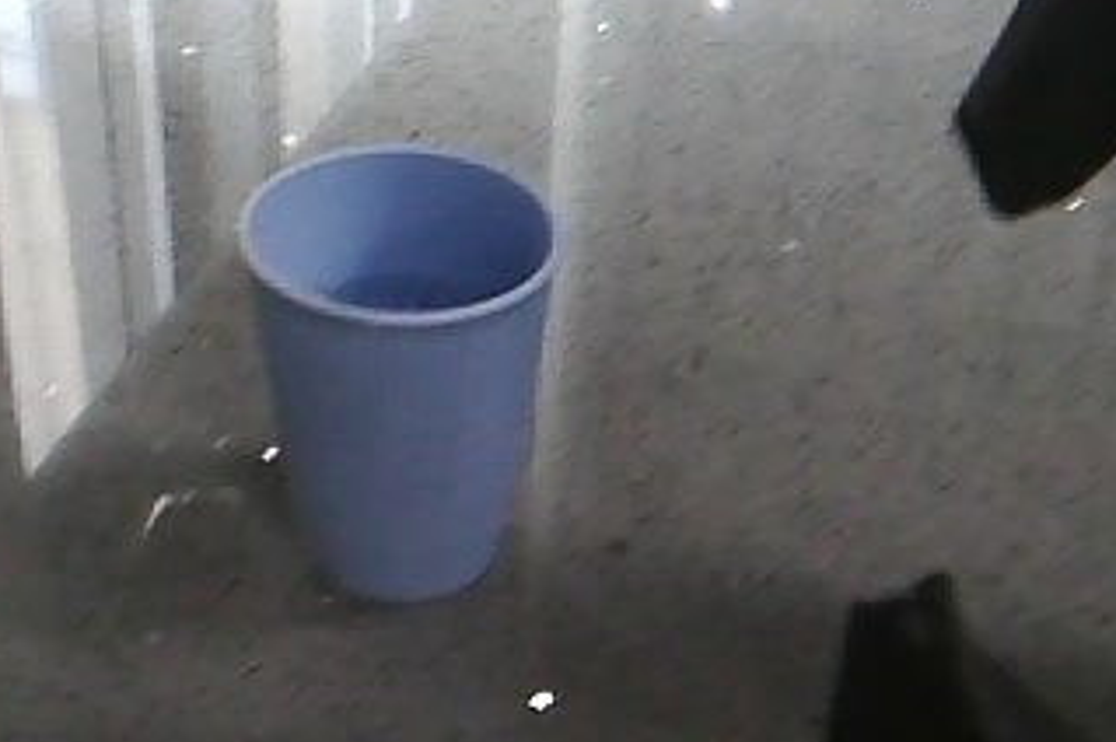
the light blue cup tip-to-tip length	12.5 centimeters.
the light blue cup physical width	7.1 centimeters.
